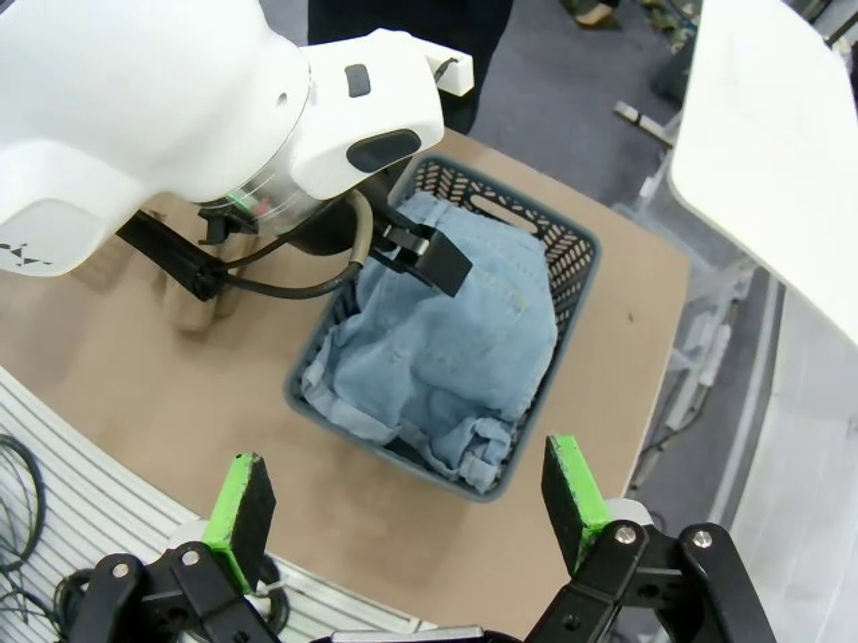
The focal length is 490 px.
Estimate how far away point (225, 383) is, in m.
0.53
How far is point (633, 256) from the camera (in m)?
0.64
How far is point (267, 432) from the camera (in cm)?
52.7
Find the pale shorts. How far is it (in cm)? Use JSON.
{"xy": [456, 335], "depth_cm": 42.1}
